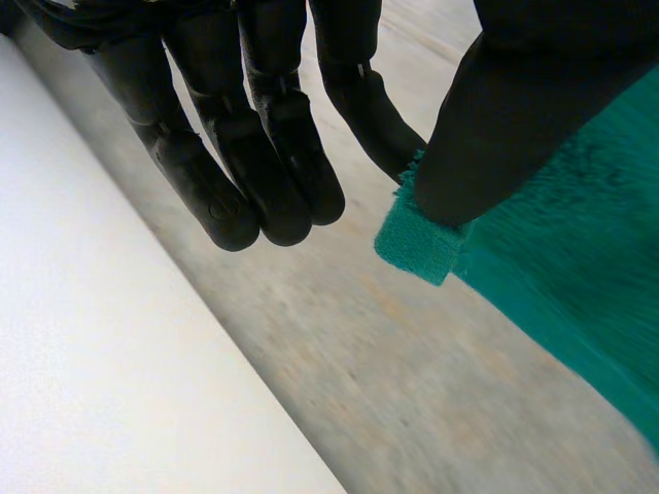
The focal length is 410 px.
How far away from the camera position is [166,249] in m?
0.691

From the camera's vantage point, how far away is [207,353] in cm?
58.1

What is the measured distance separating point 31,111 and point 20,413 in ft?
1.916

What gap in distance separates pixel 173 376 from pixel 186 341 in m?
0.066

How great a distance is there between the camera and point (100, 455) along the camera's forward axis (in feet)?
1.283

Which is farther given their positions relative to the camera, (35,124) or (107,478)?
(35,124)

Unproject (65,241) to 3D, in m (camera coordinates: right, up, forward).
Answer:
(-0.371, 0.013, 0.561)

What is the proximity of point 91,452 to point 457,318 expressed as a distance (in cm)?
43.5

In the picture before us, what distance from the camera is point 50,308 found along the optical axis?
470 millimetres

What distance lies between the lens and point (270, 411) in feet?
1.885

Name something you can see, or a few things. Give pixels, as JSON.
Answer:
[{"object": "green towel", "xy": [577, 279]}]

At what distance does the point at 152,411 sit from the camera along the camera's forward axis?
0.461 meters

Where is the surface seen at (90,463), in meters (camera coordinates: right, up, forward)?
(-0.228, -0.203, 0.380)

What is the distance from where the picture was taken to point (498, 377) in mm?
500

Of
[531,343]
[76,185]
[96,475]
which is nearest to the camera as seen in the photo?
[96,475]

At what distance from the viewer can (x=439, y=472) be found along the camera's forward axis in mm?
501

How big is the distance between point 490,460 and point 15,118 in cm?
89.0

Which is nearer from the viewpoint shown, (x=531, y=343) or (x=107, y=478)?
(x=107, y=478)
